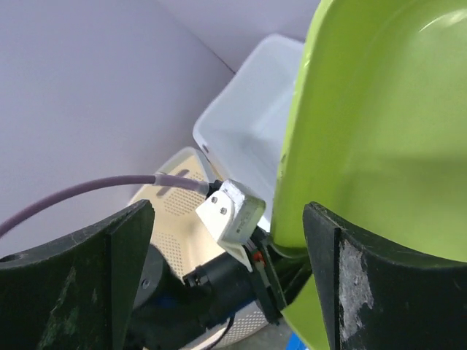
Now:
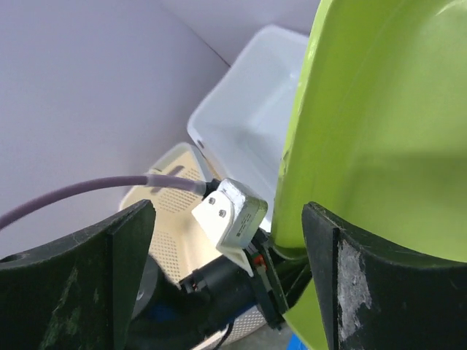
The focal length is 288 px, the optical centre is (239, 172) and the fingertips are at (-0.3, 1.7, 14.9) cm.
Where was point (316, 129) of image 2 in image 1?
[310, 133]
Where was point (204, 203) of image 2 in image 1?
[207, 201]
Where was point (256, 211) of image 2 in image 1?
[255, 210]
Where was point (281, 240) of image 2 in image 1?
[280, 239]
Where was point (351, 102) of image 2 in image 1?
[344, 109]
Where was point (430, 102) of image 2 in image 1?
[418, 109]
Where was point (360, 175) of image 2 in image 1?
[356, 177]
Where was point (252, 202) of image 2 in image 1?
[251, 200]
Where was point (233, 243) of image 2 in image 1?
[233, 239]
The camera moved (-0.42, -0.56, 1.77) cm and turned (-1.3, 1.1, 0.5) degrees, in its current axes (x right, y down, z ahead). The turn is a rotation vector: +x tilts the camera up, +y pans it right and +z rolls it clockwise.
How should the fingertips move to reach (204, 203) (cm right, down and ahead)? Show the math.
In image 1: (207, 201)
Lens distortion: small
Without the rotation = (207, 201) rotated by (1.3, -1.1, -0.5) degrees = (202, 195)
Shift in y = 195 - 203 = -8 px, too small to triangulate
Depth ~ 22.8 cm
Right of the camera = (x - centre x) * depth / focal length = (204 - 239) * 22.8 / 288 = -2.8 cm
Down from the camera = (y - centre y) * depth / focal length = (203 - 172) * 22.8 / 288 = 2.5 cm
Offset = (right, down, depth) - fingertips = (-2.8, 2.5, 22.8) - (-0.3, 1.7, 14.9) = (-2.5, 0.8, 7.9) cm
Between the fingers? no
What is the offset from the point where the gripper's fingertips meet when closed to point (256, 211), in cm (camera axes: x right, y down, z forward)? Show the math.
In image 1: (255, 210)
Lens distortion: small
Without the rotation = (255, 210) rotated by (1.3, -1.1, -0.5) degrees = (250, 203)
Shift in y = 203 - 211 = -8 px, too small to triangulate
Depth ~ 21.4 cm
Right of the camera = (x - centre x) * depth / focal length = (256 - 239) * 21.4 / 288 = 1.3 cm
Down from the camera = (y - centre y) * depth / focal length = (211 - 172) * 21.4 / 288 = 2.9 cm
Offset = (right, down, depth) - fingertips = (1.3, 2.9, 21.4) - (-0.3, 1.7, 14.9) = (1.6, 1.2, 6.5) cm
Between the fingers? no
